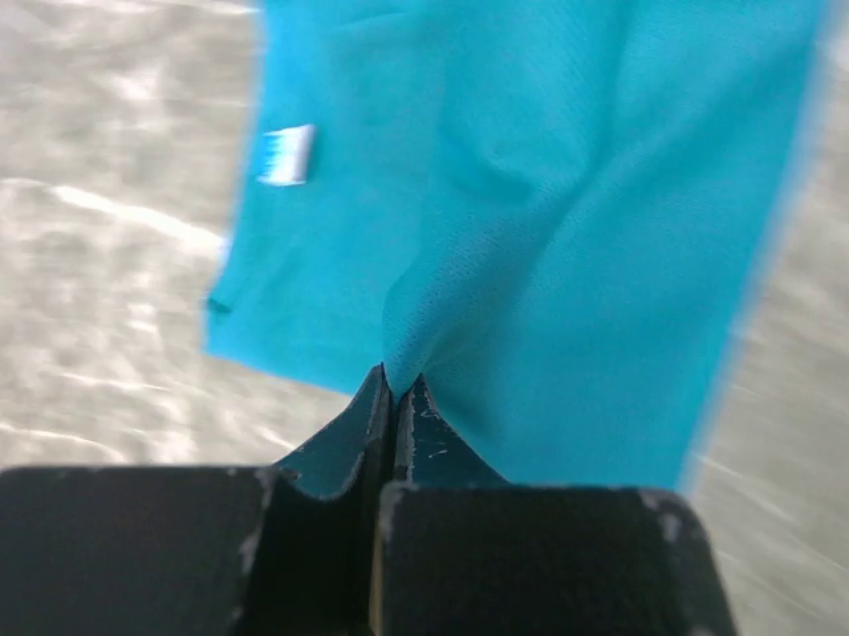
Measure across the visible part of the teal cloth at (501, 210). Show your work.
Physical size ≈ 22.9 cm
Edge pixels: (249, 164), (755, 257)
Size in the image = √((755 − 249)² + (257 − 164)²) = 514 px
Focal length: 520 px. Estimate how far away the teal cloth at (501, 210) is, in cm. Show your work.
Distance = focal length × physical size / size in the image = 520 × 22.9 / 514 = 23.2 cm
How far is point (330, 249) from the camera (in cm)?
23.9
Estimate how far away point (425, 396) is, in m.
0.121
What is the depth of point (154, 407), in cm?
26.2
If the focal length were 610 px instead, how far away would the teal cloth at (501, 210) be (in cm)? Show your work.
Distance = focal length × physical size / size in the image = 610 × 22.9 / 514 = 27.2 cm
